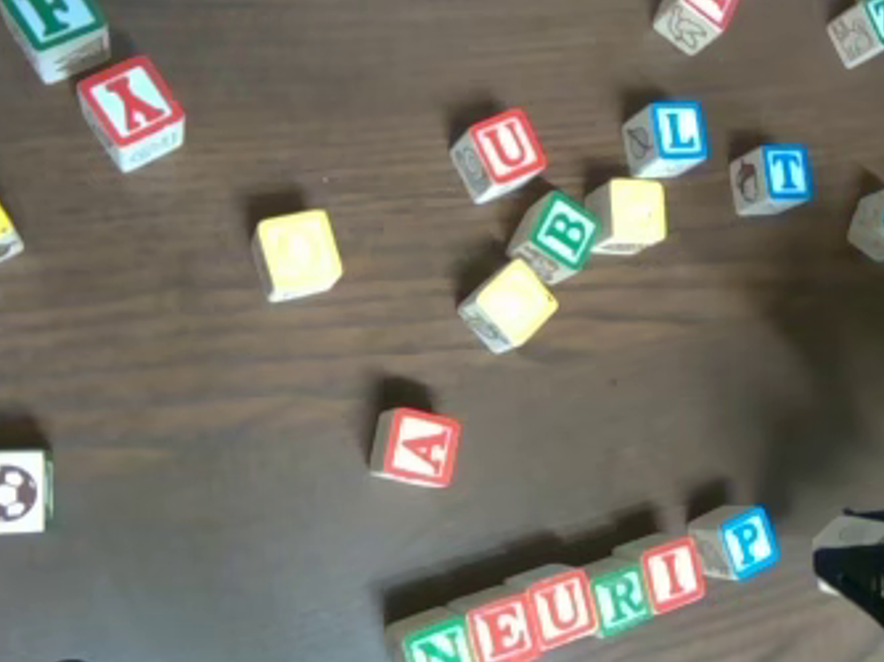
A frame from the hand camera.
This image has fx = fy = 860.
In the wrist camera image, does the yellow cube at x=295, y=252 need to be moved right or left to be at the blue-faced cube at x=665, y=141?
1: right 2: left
1
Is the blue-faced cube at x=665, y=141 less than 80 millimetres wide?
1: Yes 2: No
1
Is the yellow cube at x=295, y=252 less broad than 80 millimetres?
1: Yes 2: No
1
